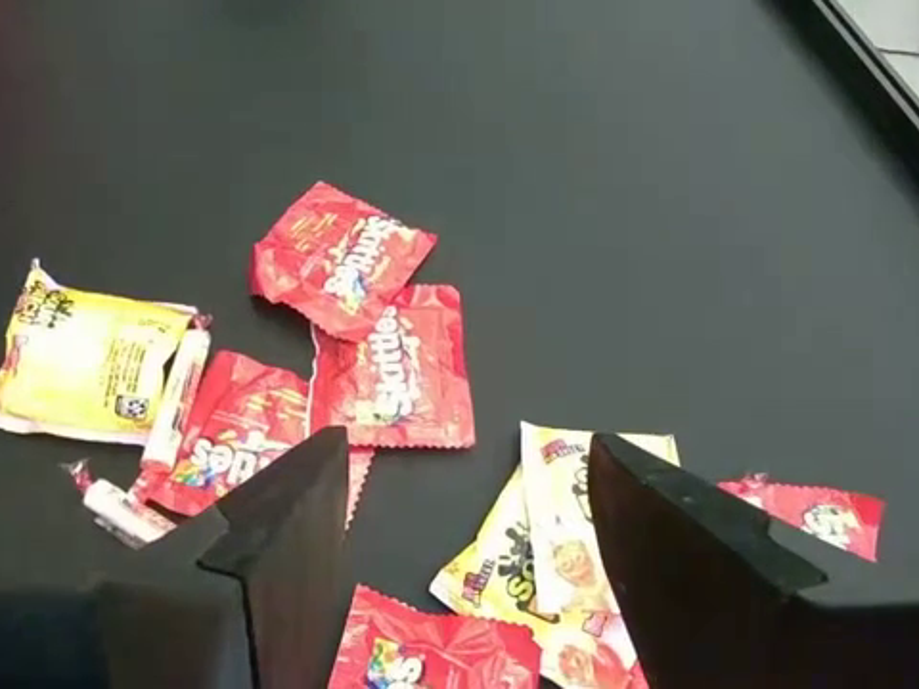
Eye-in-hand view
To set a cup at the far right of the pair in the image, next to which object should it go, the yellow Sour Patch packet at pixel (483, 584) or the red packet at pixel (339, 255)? the yellow Sour Patch packet
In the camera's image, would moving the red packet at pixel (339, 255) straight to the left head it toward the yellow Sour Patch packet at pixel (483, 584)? no
